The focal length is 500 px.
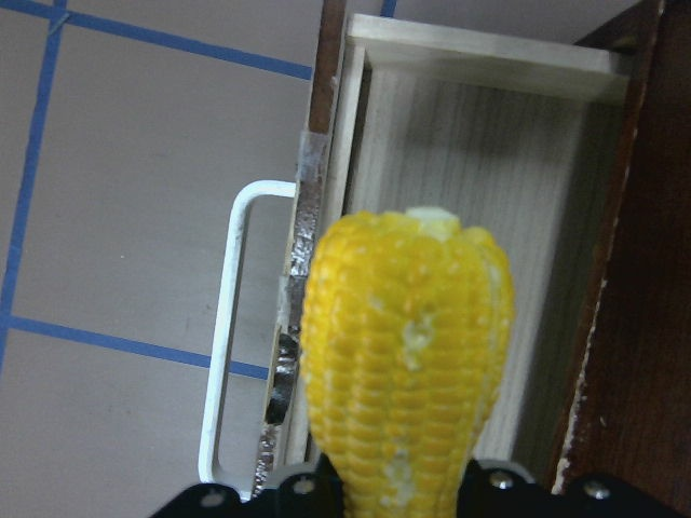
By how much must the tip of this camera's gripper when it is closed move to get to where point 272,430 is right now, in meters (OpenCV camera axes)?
(-0.046, 0.017, 0.061)

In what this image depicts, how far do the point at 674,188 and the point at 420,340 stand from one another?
0.487 feet

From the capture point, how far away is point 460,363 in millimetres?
108

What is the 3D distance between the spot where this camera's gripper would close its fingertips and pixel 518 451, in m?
0.177

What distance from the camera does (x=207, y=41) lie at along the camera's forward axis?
38.4cm

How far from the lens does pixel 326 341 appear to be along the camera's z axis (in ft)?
0.371

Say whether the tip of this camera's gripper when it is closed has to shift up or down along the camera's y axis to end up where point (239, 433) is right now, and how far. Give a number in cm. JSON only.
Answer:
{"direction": "down", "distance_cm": 8.6}

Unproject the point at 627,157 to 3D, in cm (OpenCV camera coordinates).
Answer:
(10.8, -4.0, 19.3)

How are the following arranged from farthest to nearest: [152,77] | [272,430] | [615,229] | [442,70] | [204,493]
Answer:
[152,77]
[442,70]
[272,430]
[615,229]
[204,493]

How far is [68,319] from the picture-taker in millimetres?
399

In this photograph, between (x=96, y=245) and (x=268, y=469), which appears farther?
(x=96, y=245)

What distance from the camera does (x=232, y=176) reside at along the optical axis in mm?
395

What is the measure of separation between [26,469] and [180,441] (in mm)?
128

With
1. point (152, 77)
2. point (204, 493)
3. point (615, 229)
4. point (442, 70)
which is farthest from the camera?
point (152, 77)

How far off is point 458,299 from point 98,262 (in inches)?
14.37

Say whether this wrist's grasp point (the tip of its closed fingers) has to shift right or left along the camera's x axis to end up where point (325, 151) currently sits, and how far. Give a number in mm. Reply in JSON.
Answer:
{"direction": "left", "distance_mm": 22}

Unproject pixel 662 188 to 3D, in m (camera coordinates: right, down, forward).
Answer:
(0.122, -0.028, 0.194)

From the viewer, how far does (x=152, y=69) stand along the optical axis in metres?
0.384

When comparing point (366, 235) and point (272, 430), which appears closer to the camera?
point (366, 235)

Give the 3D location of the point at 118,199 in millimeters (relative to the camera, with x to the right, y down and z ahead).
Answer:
(-180, -49, 392)

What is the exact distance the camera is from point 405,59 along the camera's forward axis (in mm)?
252

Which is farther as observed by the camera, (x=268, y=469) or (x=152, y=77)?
(x=152, y=77)

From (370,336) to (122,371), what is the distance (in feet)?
1.183

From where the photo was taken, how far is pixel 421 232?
0.112m

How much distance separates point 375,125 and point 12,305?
326 mm

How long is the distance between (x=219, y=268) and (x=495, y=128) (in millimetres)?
236

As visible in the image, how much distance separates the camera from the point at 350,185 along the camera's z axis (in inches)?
10.86
